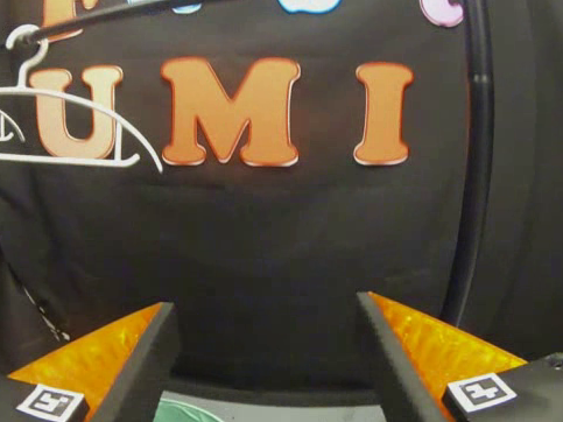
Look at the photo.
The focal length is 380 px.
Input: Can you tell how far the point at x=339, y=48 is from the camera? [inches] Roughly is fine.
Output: 37
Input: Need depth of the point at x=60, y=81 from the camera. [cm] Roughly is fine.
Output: 89
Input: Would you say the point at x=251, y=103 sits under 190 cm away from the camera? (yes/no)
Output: yes
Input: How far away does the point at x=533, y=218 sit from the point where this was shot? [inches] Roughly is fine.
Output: 45
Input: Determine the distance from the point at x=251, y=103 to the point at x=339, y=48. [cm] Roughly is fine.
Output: 31
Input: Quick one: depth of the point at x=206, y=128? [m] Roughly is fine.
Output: 0.99
